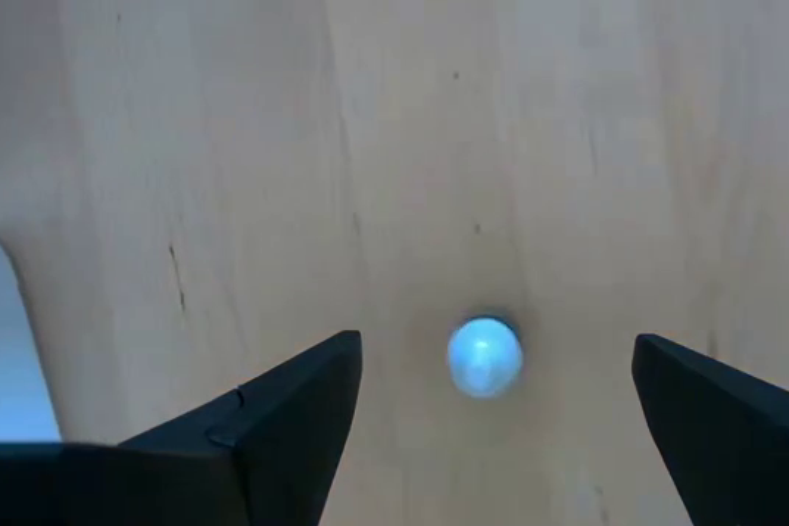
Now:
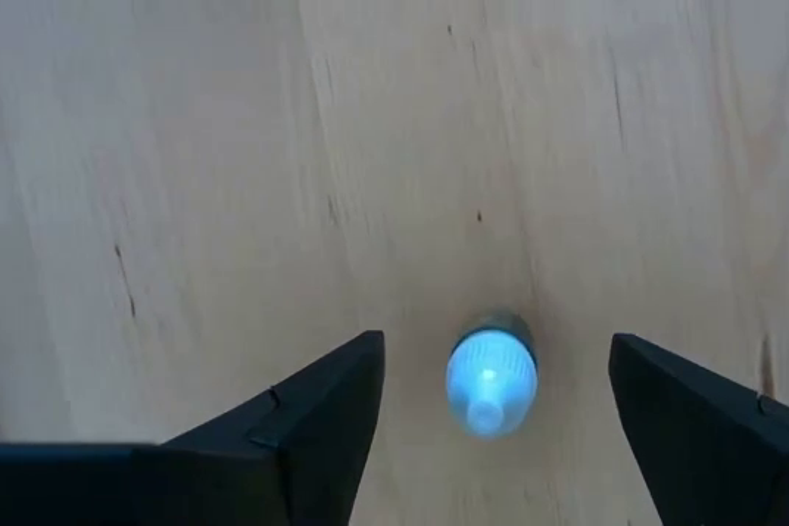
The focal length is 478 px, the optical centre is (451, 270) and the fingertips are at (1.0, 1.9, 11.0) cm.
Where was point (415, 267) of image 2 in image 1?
[421, 269]
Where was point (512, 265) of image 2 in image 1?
[504, 269]
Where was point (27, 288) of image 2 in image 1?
[92, 279]
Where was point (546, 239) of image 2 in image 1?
[533, 247]
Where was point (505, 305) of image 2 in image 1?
[497, 301]
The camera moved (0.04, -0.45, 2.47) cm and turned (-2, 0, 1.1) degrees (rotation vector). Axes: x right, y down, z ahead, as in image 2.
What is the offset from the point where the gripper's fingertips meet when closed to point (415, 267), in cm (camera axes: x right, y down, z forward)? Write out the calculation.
Same point in image 1: (421, 269)
Lens distortion: small
Corrected for the turn = (421, 269) rotated by (2, 0, -1.1) degrees = (421, 253)
Parallax in y = 253 − 267 = -14 px
Pixels from centre = 253 − 270 = -17 px
Depth = (focal length × move down − pixels from centre × move ahead) / parallax = (478 × (-0.45) − (-17) × 2.47) / (-14) = (-215.1 − (-41.99)) / (-14) = -173.11 / (-14) = 12.4 cm
Right of the camera = (x − centre x) × depth / focal length = (415 − 451) × 12.4 / 478 = -0.9 cm
Down from the camera = (y − centre y) × depth / focal length = (267 − 270) × 12.4 / 478 = -0.1 cm
From the fingertips = (right, down, depth) − fingertips = (-0.9, -0.1, 12.4) − (1.0, 1.9, 11.0) = (-1.9, -2.0, 1.4) cm
Would closing now pinch that exact spot? no
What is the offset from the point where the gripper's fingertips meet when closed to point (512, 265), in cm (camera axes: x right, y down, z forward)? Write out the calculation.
Same point in image 1: (504, 269)
Lens distortion: small
Corrected for the turn = (504, 269) rotated by (2, 0, -1.1) degrees = (504, 251)
Parallax in y = 251 − 265 = -14 px
Pixels from centre = 251 − 270 = -19 px
Depth = (focal length × move down − pixels from centre × move ahead) / parallax = (478 × (-0.45) − (-19) × 2.47) / (-14) = (-215.1 − (-46.93)) / (-14) = -168.17 / (-14) = 12.0 cm
Right of the camera = (x − centre x) × depth / focal length = (512 − 451) × 12.0 / 478 = 1.5 cm
Down from the camera = (y − centre y) × depth / focal length = (265 − 270) × 12.0 / 478 = -0.1 cm
From the fingertips = (right, down, depth) − fingertips = (1.5, -0.1, 12.0) − (1.0, 1.9, 11.0) = (0.5, -2.0, 1.0) cm
Would closing now pinch that exact spot? no
